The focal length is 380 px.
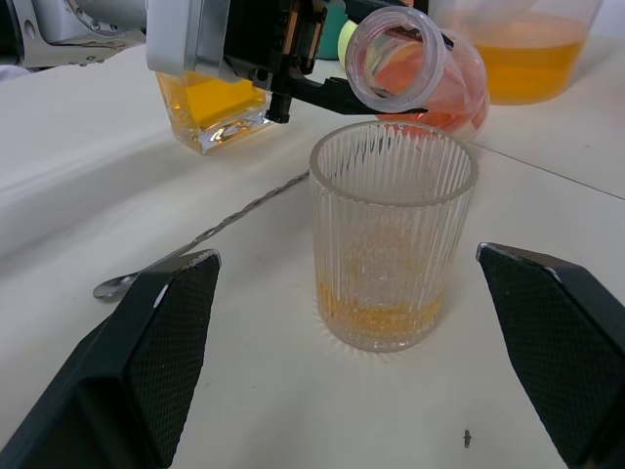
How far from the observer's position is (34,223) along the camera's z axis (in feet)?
0.924

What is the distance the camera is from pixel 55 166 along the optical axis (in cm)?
34.2

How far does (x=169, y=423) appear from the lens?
0.069 m

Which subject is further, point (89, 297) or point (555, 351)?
point (89, 297)

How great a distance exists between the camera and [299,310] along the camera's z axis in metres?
0.216

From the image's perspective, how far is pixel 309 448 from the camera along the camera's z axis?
0.523ft

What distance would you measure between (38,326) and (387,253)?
19.8cm

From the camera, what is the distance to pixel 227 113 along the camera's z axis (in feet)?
1.138

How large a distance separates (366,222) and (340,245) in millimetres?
20

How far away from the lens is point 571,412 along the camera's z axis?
0.068 meters

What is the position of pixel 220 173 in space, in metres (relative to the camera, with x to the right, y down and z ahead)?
(-0.078, -0.048, 0.327)

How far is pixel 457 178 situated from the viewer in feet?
0.534

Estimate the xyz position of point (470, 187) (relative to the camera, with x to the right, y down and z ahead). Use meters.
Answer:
(0.060, -0.016, 0.145)

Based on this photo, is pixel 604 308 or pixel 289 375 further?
pixel 289 375

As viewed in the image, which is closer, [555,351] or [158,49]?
[555,351]

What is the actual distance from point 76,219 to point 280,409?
217mm

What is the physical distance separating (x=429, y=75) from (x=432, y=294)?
0.100 meters

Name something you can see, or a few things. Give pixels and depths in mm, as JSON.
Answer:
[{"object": "juice bottle", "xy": [429, 84], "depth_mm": 173}, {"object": "square bottle", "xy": [211, 111], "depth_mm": 335}]
